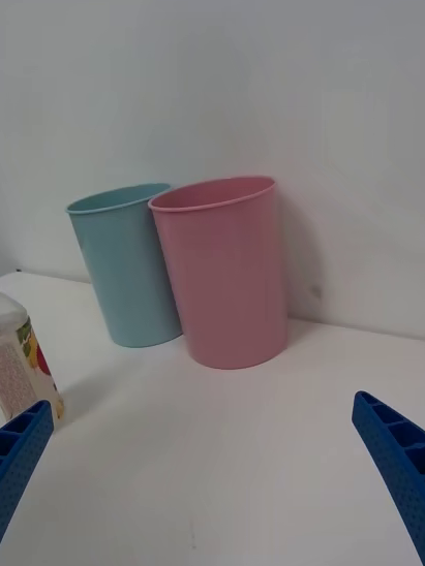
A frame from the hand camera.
In camera coordinates, pixel column 320, row 313 has a depth of 61 cm.
The actual distance between pixel column 187, row 150 and pixel column 333, row 562 is close to 55 cm.
From where the picture was taken, pixel column 336, row 274 is about 57 cm away.
The extra depth of pixel column 187, row 150 over pixel column 333, row 562 is 34 cm.
